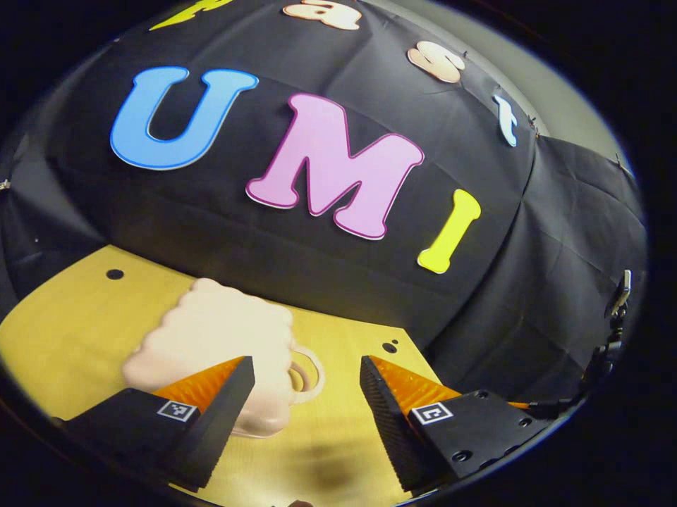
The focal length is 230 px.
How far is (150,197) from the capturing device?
343 mm

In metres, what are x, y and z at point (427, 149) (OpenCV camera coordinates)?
(0.236, -0.299, 0.490)

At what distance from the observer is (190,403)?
68 mm

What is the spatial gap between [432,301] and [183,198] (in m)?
0.803

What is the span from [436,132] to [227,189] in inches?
21.38

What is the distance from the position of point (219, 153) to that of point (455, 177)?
597 mm

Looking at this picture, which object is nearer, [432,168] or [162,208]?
[162,208]

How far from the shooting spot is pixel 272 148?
39.4 cm

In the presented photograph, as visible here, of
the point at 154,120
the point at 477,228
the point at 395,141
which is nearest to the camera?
the point at 154,120

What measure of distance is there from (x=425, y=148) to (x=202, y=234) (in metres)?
0.583

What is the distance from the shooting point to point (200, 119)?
307mm

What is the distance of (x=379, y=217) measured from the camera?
516 millimetres

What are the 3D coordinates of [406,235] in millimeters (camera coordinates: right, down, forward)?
(178, -53, 569)

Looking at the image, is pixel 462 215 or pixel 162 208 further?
pixel 462 215

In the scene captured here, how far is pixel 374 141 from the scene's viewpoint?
0.441 m

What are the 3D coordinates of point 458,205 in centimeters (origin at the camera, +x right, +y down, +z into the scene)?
(35.9, -15.8, 58.8)

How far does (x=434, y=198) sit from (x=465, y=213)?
5.77 inches

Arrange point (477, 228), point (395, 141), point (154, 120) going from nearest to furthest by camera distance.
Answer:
point (154, 120) < point (395, 141) < point (477, 228)

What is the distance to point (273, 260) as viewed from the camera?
504mm

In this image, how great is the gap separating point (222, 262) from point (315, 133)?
38.4cm

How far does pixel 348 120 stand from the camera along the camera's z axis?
0.408 metres

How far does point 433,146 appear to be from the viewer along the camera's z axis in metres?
0.491

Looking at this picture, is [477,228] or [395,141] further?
[477,228]
